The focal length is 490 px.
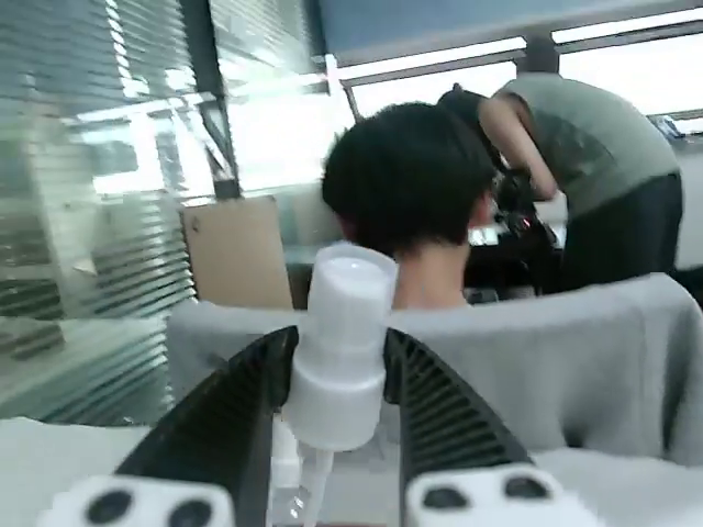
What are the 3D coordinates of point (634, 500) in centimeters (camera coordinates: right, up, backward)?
(22.6, -19.5, -41.0)

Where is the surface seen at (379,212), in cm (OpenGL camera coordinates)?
(1.9, 5.4, -51.4)

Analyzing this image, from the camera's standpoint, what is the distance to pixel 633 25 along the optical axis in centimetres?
210.8

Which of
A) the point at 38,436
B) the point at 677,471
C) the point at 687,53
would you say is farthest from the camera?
the point at 687,53

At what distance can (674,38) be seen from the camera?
209.7 centimetres

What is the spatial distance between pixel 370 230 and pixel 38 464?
448mm

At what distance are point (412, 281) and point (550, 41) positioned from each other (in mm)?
2101

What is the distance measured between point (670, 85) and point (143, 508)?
2624 millimetres

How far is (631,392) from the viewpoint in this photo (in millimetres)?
453

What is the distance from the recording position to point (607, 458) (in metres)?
0.463

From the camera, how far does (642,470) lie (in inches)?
17.43

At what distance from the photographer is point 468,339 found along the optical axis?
1.478 feet

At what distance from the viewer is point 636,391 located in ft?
1.481

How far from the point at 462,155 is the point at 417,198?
0.063 meters

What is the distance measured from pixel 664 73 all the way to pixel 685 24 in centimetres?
20.3

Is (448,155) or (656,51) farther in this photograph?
(656,51)

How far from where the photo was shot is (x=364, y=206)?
0.518 m

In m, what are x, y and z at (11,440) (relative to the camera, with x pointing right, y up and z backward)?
(-0.424, -0.215, -0.599)

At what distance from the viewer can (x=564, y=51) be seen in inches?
86.67

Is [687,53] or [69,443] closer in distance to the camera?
[69,443]

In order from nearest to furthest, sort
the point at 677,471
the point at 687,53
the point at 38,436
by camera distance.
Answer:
the point at 677,471
the point at 38,436
the point at 687,53

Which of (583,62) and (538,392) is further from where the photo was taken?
(583,62)

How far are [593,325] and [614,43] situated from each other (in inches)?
86.36
